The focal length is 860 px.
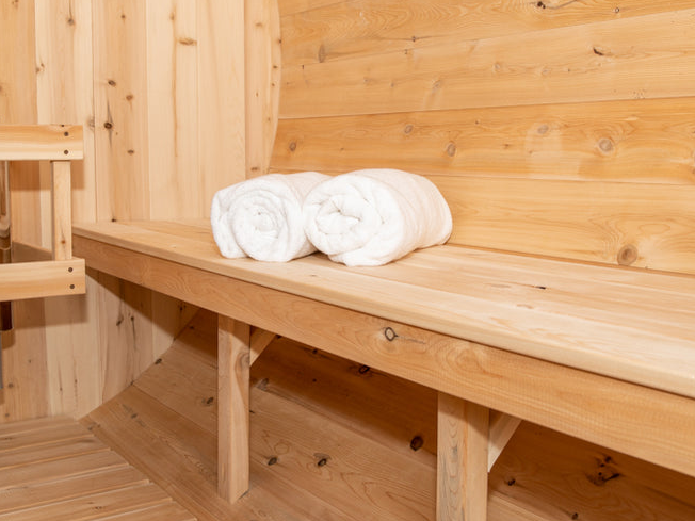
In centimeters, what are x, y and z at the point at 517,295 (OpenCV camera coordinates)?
(26, 5, 133)

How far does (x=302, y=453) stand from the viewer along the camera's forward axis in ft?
6.56

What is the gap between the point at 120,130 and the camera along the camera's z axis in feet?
8.25

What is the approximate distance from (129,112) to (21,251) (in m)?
0.55

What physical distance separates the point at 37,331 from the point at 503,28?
1552 millimetres

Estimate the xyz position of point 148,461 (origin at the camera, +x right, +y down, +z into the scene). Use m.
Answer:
(-0.51, 0.52, 2.20)

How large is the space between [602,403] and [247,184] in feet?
3.23

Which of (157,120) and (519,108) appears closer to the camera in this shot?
(519,108)

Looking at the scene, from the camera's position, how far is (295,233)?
1.69 m

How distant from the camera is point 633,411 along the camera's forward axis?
3.06 ft

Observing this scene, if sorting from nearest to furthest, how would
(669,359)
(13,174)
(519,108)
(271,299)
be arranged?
1. (669,359)
2. (271,299)
3. (519,108)
4. (13,174)

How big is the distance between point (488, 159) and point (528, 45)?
26 cm

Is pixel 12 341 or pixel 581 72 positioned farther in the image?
pixel 12 341

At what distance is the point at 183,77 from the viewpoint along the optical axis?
2606mm

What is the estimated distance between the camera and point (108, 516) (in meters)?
1.86

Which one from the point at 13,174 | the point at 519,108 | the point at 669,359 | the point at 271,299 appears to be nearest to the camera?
the point at 669,359

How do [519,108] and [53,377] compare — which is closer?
[519,108]

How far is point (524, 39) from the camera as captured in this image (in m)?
1.81

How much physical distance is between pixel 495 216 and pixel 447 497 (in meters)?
0.74

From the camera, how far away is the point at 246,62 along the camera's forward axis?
2.68 metres

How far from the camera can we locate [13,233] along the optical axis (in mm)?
2375

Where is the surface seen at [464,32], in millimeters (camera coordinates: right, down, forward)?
(262, -516, 1953)

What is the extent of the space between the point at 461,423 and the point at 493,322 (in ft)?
0.76
